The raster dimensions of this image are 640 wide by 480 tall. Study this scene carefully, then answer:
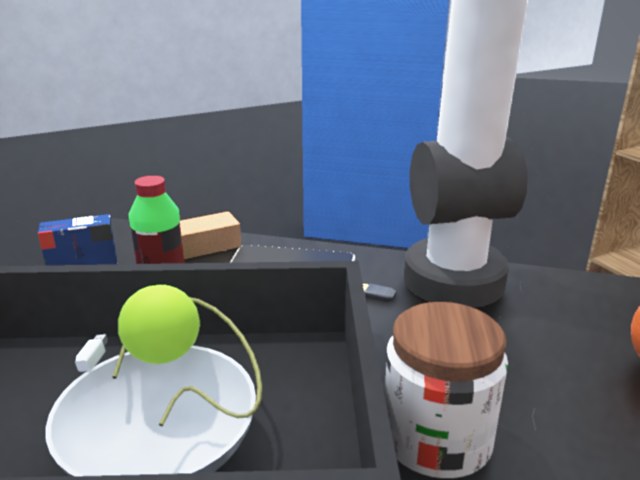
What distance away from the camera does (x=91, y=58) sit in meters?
3.28

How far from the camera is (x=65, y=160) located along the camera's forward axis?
9.493 ft

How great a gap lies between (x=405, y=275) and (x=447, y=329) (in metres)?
0.25

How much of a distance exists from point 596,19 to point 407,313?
17.796ft

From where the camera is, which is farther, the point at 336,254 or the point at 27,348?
the point at 336,254

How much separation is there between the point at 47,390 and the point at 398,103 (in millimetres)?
1531

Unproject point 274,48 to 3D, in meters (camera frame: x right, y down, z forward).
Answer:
(-0.285, -1.201, 3.756)

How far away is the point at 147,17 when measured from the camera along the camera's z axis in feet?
10.93

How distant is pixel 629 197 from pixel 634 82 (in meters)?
0.28

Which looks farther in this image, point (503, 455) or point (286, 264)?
point (286, 264)

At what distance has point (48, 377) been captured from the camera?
1.715ft

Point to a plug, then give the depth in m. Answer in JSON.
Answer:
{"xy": [379, 292], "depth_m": 0.642}

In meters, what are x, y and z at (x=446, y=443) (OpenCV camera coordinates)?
(0.086, 0.138, 0.407)

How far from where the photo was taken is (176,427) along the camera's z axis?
464 millimetres

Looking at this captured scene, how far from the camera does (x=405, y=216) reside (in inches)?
79.31

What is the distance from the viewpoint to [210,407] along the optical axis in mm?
475

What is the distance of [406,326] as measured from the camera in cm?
41.9

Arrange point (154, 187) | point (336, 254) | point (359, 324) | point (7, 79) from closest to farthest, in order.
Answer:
point (359, 324)
point (154, 187)
point (336, 254)
point (7, 79)
